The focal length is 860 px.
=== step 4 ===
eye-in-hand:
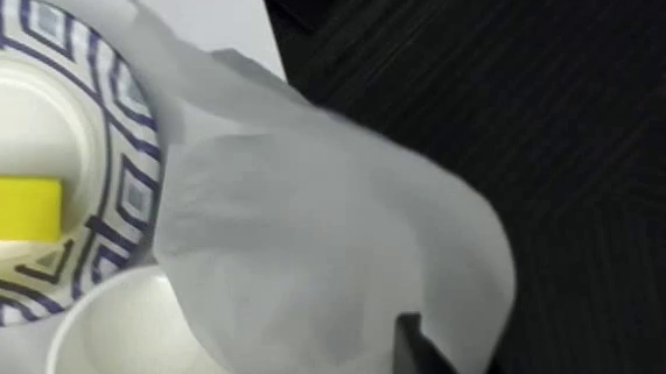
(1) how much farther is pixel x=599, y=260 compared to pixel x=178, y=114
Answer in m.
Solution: 1.0
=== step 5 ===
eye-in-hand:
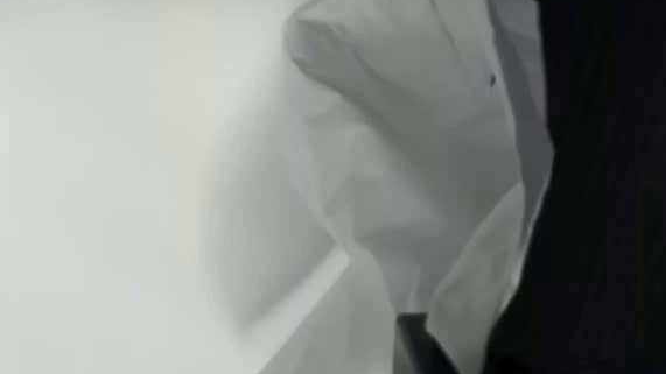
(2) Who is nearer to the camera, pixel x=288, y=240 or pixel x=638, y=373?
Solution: pixel x=288, y=240
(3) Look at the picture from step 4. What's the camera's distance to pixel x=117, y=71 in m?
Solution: 0.4
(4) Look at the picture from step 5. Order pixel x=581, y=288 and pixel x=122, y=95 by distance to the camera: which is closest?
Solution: pixel x=122, y=95
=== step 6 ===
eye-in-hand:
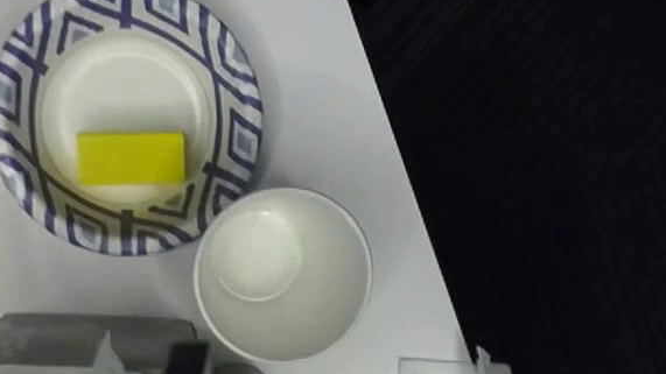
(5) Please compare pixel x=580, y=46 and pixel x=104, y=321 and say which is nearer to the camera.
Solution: pixel x=104, y=321
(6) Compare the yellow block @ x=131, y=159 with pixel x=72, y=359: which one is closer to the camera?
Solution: pixel x=72, y=359
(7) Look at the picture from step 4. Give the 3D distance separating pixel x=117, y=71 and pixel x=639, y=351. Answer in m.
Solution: 1.3
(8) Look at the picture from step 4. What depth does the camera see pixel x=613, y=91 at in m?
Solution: 1.4
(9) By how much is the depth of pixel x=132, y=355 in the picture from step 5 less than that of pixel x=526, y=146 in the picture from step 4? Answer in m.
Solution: 1.1
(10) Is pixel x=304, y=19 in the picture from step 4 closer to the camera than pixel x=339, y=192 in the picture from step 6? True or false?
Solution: false
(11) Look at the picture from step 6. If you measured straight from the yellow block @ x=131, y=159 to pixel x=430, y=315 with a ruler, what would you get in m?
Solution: 0.2
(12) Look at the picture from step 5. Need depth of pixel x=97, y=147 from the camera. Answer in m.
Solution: 0.3
